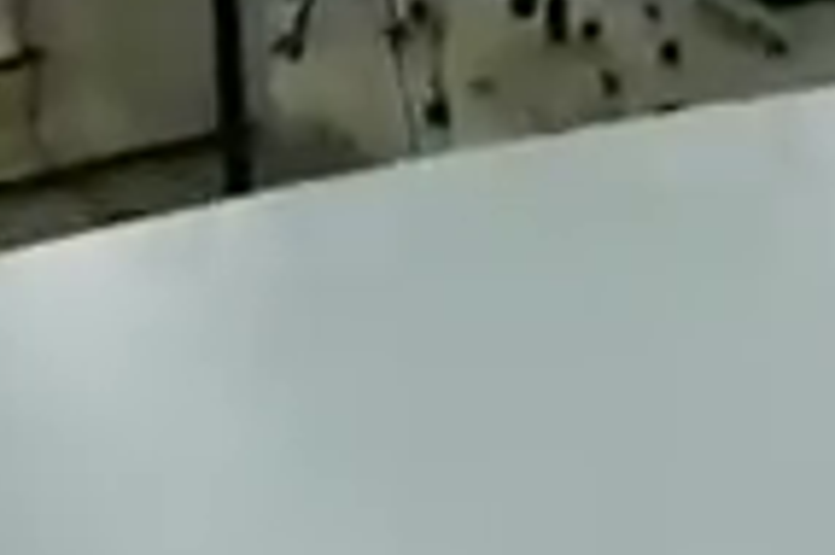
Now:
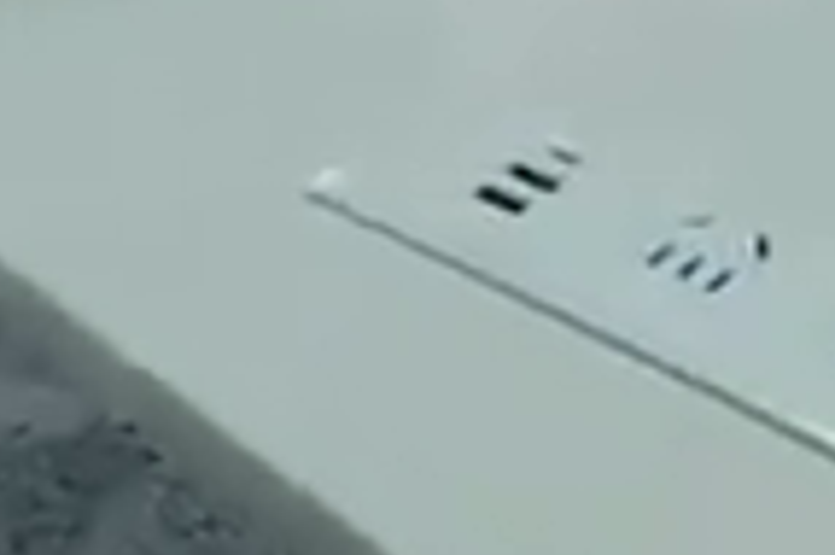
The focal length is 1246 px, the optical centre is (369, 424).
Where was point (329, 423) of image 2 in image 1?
out of view
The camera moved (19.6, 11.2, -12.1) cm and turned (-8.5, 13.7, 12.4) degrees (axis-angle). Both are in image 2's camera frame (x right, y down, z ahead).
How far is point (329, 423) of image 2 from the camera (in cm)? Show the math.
Same point in image 1: out of view, so can't triangulate
Depth ≈ 19.4 cm
